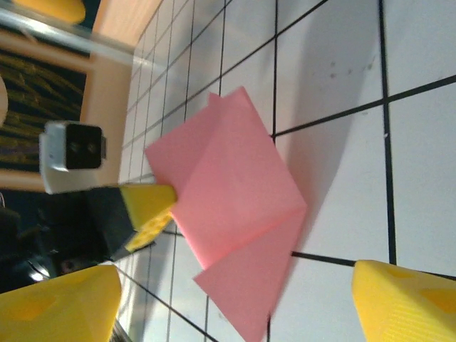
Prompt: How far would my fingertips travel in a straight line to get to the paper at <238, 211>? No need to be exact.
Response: 11 centimetres.

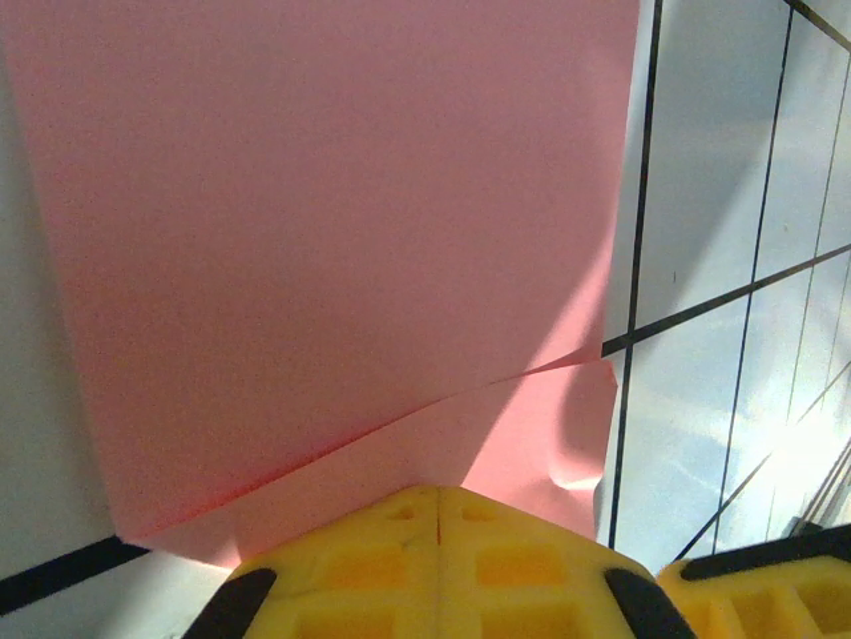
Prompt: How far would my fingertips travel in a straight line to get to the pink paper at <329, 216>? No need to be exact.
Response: 6 centimetres.

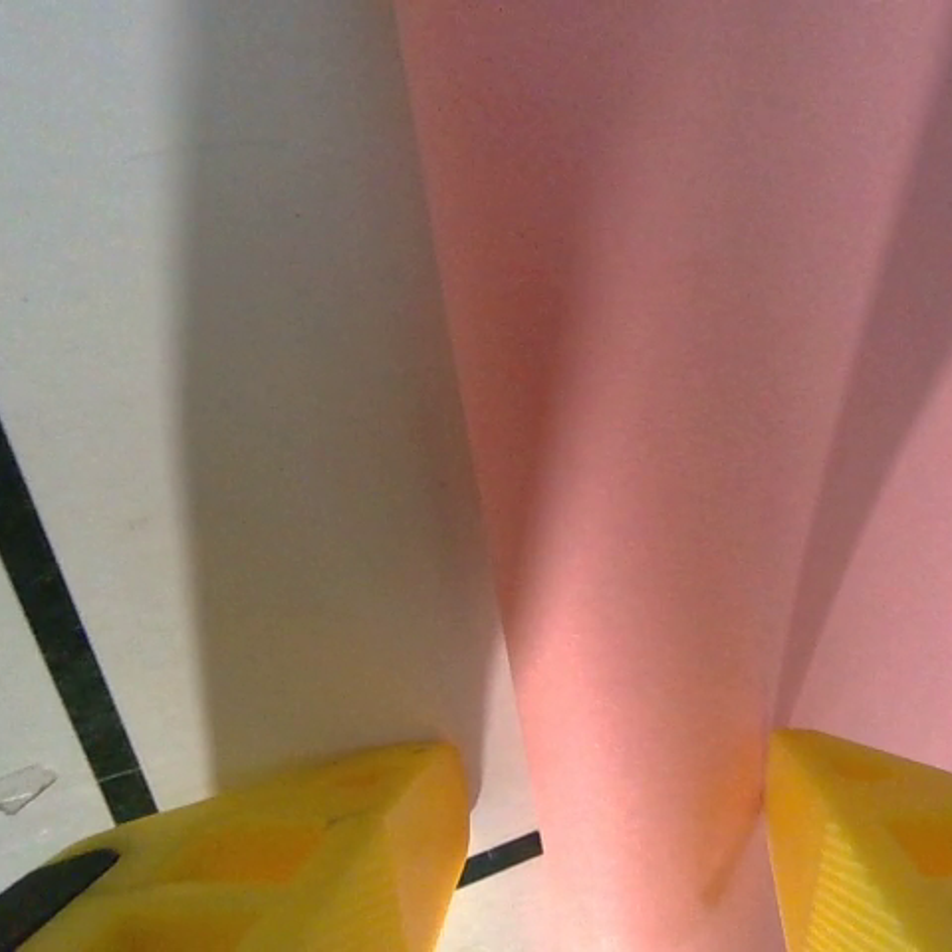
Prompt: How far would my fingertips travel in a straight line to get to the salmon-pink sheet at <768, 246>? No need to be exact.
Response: 6 centimetres.

